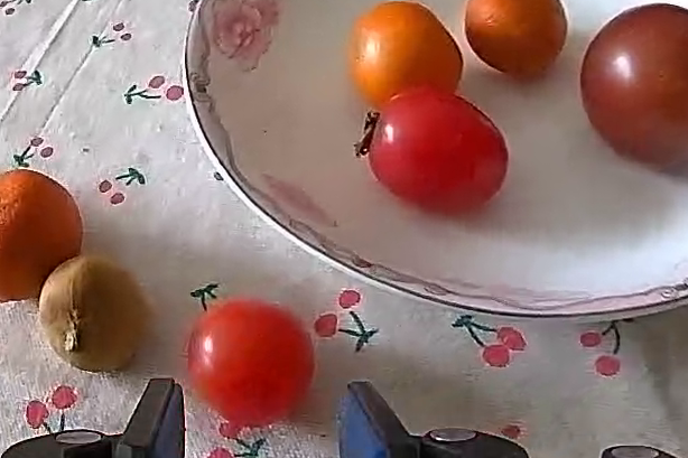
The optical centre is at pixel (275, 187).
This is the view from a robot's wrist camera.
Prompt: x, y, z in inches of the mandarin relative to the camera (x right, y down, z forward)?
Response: (-2.4, 0.4, 8.0)

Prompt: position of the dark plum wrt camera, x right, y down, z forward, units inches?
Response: (3.8, -1.1, 7.3)

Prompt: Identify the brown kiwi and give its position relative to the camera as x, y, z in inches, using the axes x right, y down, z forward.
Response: (-1.6, 1.1, 7.6)

